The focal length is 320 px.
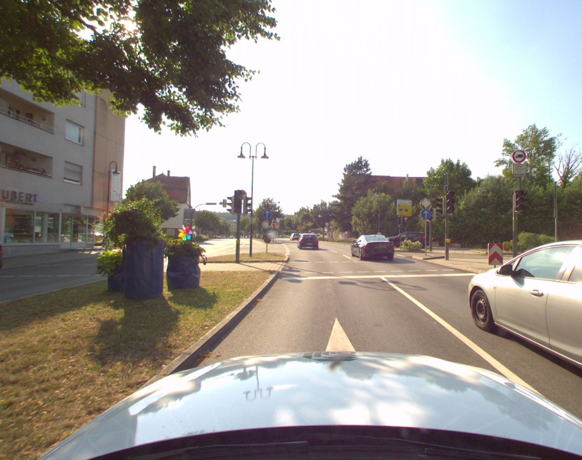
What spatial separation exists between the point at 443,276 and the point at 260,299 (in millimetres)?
6205

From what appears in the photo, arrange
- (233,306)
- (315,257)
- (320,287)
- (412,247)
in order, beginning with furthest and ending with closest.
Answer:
(412,247)
(315,257)
(320,287)
(233,306)

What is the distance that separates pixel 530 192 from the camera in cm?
2703

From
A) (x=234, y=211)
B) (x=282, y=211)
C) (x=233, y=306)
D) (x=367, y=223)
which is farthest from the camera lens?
(x=282, y=211)

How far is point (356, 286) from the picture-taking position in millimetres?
8737

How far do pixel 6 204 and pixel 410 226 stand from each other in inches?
1353

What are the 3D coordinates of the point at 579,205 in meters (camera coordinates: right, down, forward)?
(25.16, -2.13, 25.61)

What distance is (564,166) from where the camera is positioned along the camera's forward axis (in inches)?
1963

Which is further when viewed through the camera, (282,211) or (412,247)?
(282,211)

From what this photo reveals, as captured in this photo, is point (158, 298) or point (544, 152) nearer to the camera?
point (158, 298)

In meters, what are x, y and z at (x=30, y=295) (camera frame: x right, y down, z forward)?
(-6.43, 1.61, 8.84)

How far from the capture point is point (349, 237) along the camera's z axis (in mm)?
51114

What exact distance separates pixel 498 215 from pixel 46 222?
36.1 m

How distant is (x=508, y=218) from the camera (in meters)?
28.7

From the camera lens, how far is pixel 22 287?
33.2 ft

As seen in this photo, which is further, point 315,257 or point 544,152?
point 544,152

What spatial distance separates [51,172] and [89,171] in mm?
3275

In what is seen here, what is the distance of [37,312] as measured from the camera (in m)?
6.26

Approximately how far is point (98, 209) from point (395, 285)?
24788 mm

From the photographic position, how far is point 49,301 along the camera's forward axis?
7121 mm

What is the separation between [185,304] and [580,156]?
213 feet

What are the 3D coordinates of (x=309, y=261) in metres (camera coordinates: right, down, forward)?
(1.08, 1.63, 17.15)

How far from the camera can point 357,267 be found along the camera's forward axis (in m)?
13.5
